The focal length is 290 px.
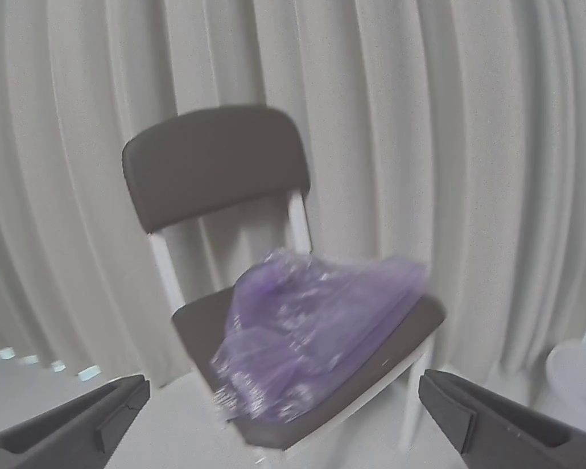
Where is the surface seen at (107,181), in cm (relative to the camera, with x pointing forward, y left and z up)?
(66.3, 47.2, 13.6)

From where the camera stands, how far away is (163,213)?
516 mm

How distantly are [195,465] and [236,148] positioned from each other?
799 millimetres

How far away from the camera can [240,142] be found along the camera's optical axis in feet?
1.930

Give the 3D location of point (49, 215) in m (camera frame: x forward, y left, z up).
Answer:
(0.706, 0.720, 0.056)

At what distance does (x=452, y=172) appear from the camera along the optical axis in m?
0.644

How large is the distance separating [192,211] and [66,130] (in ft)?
1.416

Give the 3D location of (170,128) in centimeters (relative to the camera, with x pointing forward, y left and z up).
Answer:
(50.1, 22.5, 19.7)

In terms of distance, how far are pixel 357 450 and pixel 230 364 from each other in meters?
0.583

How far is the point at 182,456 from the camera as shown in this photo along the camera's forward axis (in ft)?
2.130

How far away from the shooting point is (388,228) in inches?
27.13

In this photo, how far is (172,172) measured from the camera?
1.681ft

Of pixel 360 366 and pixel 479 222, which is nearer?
pixel 360 366

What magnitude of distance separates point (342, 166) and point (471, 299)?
0.489 metres

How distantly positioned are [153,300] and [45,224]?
411mm

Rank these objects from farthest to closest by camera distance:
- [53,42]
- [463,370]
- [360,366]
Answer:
[463,370] → [53,42] → [360,366]

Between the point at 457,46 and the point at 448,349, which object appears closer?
the point at 457,46

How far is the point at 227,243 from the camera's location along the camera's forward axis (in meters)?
0.724

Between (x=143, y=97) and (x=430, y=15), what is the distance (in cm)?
62.5

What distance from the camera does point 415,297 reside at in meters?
0.500

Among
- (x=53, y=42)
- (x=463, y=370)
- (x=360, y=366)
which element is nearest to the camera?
(x=360, y=366)

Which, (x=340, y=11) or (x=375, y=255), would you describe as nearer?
(x=340, y=11)

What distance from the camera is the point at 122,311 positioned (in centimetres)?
78.6
